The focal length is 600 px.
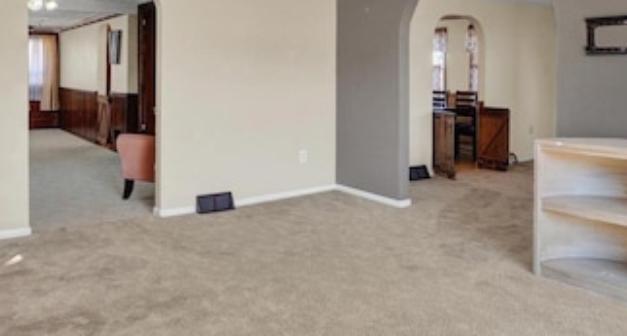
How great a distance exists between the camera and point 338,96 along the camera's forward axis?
247 inches

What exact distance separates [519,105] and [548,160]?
198 inches

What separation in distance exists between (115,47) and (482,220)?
705 centimetres

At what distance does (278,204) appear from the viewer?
18.7 ft

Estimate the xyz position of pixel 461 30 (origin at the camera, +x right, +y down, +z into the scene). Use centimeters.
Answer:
(227, -212, 906)

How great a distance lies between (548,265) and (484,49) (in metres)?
4.90

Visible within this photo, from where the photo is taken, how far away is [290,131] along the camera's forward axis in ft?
19.7

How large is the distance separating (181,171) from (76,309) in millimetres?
2337

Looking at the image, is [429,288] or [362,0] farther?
[362,0]

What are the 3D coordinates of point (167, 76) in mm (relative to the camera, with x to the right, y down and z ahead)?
(-1253, -793, 5223)

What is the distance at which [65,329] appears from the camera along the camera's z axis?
2902 mm

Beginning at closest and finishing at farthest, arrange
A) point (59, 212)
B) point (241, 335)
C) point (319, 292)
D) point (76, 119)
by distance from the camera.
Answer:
point (241, 335), point (319, 292), point (59, 212), point (76, 119)

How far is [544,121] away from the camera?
8.49 metres

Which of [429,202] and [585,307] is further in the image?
[429,202]

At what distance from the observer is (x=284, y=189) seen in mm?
6020

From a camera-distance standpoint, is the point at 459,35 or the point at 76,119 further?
the point at 76,119

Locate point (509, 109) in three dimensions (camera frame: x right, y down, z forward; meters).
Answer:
(2.70, -0.80, 8.11)

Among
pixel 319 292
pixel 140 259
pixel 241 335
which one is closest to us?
pixel 241 335

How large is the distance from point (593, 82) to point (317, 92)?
9.77 feet

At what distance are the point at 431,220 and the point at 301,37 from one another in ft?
7.50

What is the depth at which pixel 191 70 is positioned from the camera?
5.35 m

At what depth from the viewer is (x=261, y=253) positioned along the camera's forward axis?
13.6ft

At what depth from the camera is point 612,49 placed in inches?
144
